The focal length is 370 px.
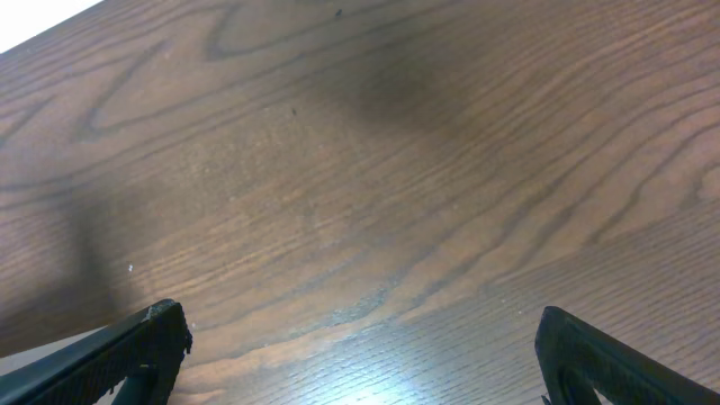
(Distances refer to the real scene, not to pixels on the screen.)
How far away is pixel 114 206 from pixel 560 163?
352 mm

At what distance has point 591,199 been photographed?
25.1cm

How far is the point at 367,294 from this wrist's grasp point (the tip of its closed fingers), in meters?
0.176

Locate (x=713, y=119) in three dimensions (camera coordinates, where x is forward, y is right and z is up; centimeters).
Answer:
(24.5, 24.2, 5.5)

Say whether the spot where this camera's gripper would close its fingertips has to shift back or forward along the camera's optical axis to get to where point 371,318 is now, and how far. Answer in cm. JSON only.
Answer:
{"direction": "forward", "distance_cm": 17.1}

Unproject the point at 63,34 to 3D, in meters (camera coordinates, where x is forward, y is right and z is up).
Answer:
(0.326, -0.264, 0.150)

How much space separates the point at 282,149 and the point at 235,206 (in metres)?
0.059

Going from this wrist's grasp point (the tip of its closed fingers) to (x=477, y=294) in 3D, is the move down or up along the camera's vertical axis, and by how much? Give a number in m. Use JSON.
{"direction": "down", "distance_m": 0.031}

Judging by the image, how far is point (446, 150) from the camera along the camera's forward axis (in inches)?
10.59

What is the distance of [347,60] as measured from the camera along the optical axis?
28.7 cm

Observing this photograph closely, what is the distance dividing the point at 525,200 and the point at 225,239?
0.227 metres

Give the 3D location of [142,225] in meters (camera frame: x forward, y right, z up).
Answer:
(0.298, -0.176, -0.020)

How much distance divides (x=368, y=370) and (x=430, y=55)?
0.239 m

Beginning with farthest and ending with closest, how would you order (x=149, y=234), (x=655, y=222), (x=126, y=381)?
1. (x=149, y=234)
2. (x=655, y=222)
3. (x=126, y=381)

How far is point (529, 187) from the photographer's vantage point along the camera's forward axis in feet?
0.847

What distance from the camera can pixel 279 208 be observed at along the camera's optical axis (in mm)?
283

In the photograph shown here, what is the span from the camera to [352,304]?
268 mm

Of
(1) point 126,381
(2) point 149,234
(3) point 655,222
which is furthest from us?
(2) point 149,234

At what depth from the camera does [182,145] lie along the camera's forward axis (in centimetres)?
30.0

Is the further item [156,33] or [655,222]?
[156,33]

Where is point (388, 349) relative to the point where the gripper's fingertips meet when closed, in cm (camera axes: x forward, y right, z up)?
(16.7, 2.3, -7.2)

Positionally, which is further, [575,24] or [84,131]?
[84,131]

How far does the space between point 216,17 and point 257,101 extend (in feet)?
0.280

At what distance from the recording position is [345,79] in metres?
0.286

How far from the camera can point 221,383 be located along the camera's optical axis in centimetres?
27.7

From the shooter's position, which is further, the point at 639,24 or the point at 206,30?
the point at 206,30

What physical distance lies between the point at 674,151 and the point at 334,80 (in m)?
0.245
